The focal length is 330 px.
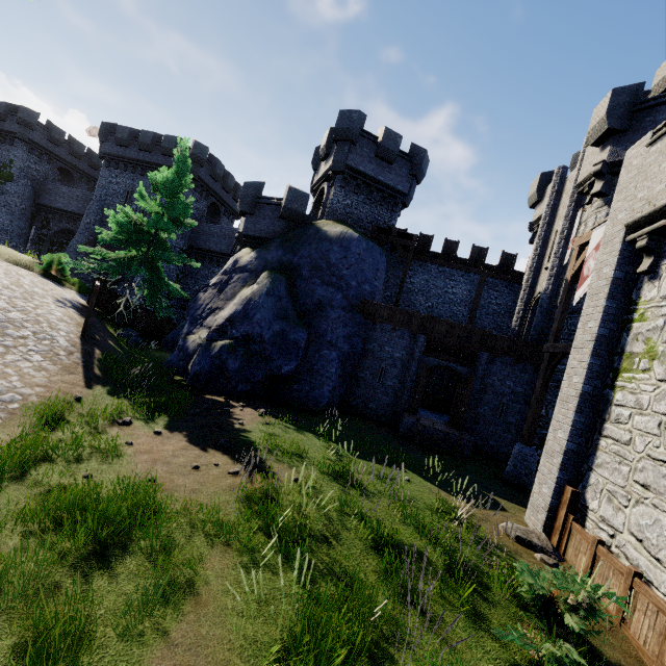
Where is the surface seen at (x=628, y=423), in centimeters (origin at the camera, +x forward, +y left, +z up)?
(730, -646, -197)

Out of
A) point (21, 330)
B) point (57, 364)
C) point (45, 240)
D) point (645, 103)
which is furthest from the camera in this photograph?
point (45, 240)

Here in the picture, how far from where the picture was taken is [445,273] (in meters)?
23.7

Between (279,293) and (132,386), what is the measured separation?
291 inches

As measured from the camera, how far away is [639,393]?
7.21 meters

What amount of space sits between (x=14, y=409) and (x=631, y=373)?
13.9 metres

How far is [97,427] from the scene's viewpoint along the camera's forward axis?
8.03m

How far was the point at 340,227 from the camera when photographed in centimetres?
1941

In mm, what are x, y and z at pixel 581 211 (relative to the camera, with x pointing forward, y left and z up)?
(16125, -12018, 5871)

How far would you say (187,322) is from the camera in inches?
688

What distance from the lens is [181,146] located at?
18484 mm

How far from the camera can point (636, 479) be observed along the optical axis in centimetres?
669

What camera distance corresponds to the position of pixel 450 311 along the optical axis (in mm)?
23469

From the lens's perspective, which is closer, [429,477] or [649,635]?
[649,635]

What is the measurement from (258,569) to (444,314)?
21149 mm

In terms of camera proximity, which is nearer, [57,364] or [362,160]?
[57,364]

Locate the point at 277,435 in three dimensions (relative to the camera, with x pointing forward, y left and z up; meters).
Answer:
(10.47, 1.75, -3.22)

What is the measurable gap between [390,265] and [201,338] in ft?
47.0

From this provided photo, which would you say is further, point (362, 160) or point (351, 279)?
point (362, 160)

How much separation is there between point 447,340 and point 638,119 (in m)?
12.3

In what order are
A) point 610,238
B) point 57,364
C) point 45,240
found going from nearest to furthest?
1. point 610,238
2. point 57,364
3. point 45,240

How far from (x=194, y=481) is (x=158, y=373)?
884 centimetres

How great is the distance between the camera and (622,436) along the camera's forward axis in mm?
7336
